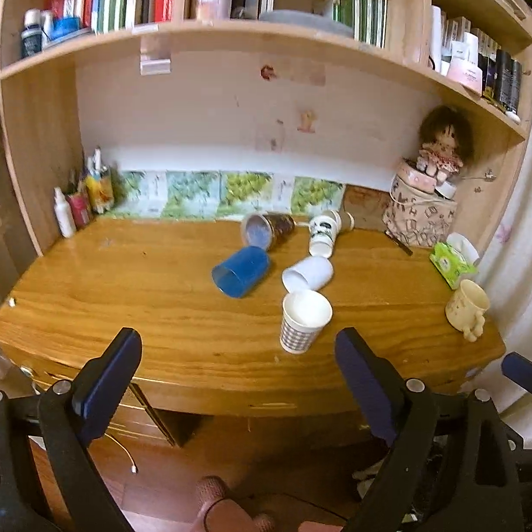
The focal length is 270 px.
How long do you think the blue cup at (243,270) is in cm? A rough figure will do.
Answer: 11
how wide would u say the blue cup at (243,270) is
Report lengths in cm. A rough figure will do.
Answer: 7
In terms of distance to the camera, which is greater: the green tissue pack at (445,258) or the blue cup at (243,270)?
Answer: green tissue pack
